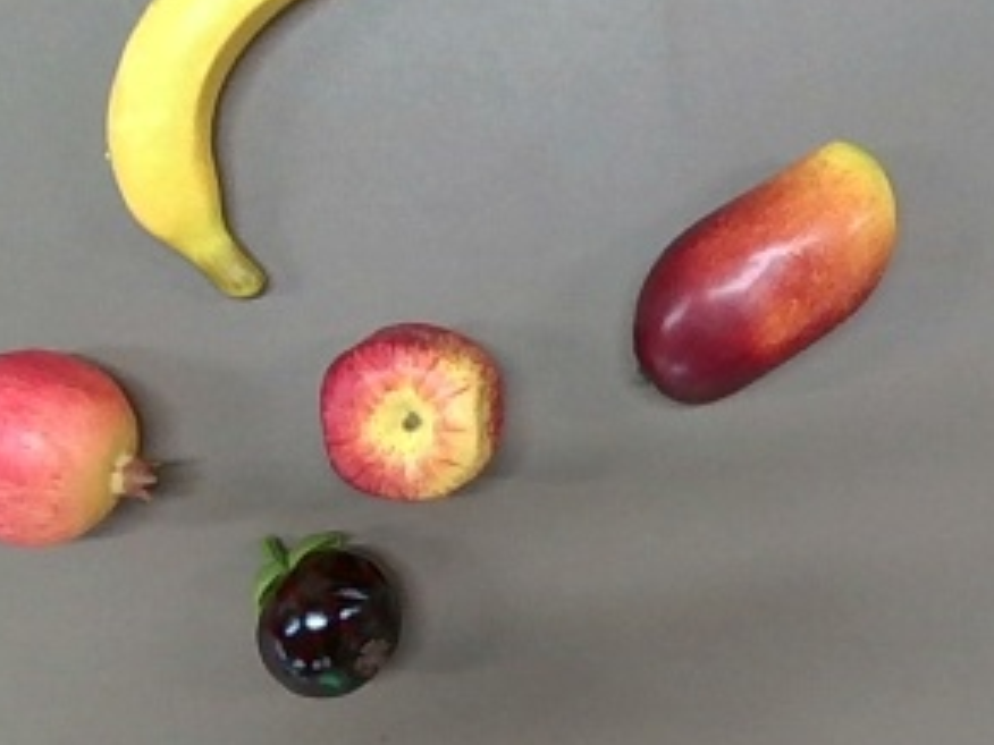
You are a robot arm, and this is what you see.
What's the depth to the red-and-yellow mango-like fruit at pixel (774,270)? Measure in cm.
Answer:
49.5cm.
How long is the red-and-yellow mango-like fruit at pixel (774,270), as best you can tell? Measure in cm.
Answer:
11.6cm.
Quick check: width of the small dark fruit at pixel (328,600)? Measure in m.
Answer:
0.057m.
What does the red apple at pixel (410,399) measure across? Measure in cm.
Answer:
6.8cm.
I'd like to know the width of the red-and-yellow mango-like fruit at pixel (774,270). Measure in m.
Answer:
0.063m.
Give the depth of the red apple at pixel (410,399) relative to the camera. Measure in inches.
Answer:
19.4in.
